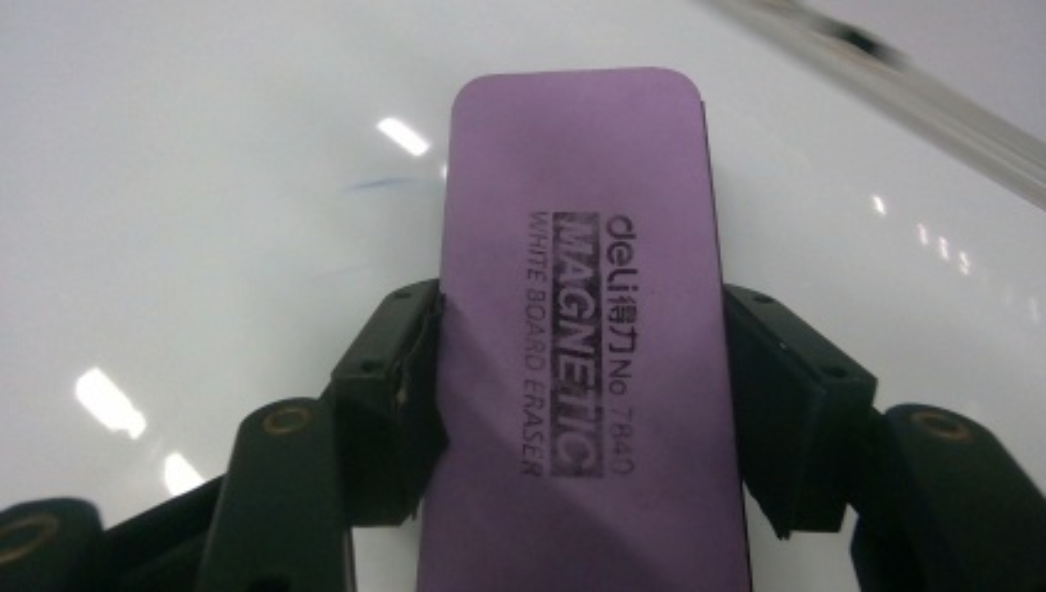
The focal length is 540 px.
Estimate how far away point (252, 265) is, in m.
0.127
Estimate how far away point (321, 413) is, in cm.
6.6
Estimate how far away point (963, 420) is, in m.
0.064
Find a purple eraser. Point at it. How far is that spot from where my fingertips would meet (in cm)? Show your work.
Where the fingertips would meet: pixel (564, 326), depth ≈ 11.2 cm
Purple eraser: pixel (583, 499), depth ≈ 7.6 cm
Forward = object depth - fingertip depth = 7.6 - 11.2 = -3.6 cm
Right of the fingertips ≈ 0.0 cm
Down from the fingertips ≈ 2.2 cm
Straight-line distance = √(forward² + right² + down²) = √((-3.6)² + 0.0² + 2.2²) = 4.2 cm
